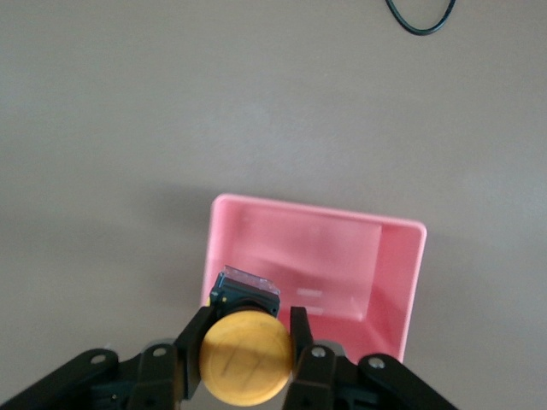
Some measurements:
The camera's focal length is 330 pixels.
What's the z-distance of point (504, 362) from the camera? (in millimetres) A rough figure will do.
297 millimetres
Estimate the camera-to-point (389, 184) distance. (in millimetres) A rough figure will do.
286 millimetres
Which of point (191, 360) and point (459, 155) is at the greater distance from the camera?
point (459, 155)
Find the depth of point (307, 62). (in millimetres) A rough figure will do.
278 millimetres
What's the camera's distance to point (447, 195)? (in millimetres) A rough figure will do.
285 millimetres
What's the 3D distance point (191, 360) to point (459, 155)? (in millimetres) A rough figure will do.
268 millimetres
